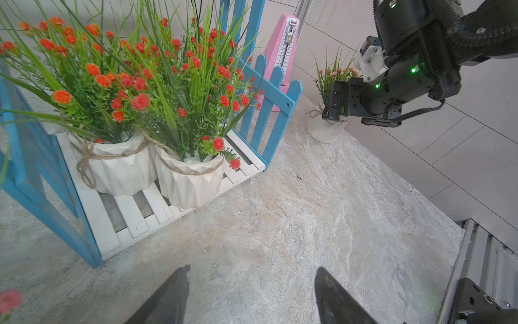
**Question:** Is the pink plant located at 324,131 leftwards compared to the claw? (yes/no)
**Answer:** no

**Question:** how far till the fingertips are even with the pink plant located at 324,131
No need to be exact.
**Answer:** The pink plant located at 324,131 is 0.38 m ahead.

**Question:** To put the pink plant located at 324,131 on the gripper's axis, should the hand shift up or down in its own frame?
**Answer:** Move down.

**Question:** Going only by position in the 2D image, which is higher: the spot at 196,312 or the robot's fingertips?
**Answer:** In the 2D image, the robot's fingertips appear higher than the spot at 196,312.

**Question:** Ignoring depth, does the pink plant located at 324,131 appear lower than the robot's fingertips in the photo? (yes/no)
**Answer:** No.

